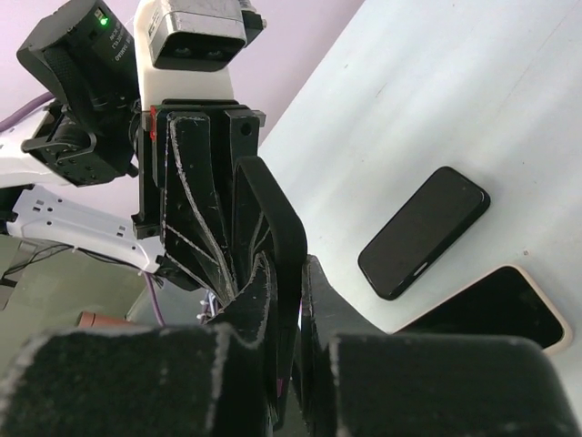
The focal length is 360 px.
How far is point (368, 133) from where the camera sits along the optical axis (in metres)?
0.52

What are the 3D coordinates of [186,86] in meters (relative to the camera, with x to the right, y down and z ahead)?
(-0.063, -0.078, 0.207)

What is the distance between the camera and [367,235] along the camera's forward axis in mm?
443

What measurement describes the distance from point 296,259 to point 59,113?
1.011 feet

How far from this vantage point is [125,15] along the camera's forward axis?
628mm

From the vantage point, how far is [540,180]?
0.31m

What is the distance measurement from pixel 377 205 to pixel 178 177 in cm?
29.6

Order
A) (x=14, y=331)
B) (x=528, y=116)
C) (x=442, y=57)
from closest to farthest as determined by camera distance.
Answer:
(x=528, y=116) < (x=442, y=57) < (x=14, y=331)

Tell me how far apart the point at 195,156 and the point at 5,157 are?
0.25 metres

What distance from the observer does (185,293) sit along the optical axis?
0.79m

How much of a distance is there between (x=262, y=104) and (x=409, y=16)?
34.9 centimetres

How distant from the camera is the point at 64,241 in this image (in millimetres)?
478

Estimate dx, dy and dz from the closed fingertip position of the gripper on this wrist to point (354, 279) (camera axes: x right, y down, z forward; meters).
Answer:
(0.073, 0.054, 0.282)

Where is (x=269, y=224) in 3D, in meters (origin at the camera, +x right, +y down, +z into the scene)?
(-0.010, 0.001, 0.134)

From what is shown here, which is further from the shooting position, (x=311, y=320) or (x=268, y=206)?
(x=268, y=206)

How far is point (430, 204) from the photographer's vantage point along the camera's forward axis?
377 mm

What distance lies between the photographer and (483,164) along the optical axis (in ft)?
1.18

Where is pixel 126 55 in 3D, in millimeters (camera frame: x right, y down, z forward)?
(-113, -111, 237)

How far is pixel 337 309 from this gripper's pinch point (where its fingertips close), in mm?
62

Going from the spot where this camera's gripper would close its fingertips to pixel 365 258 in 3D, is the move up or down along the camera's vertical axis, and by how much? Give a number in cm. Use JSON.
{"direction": "down", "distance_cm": 2.7}

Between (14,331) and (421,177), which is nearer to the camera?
(421,177)

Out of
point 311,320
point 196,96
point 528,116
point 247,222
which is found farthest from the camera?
point 528,116

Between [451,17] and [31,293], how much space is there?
3.497 feet

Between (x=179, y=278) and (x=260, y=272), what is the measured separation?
0.46 metres

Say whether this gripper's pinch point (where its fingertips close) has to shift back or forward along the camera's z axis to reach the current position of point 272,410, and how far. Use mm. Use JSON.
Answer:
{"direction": "back", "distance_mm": 80}

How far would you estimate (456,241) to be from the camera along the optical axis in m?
0.35

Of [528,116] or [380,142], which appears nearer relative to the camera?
[528,116]
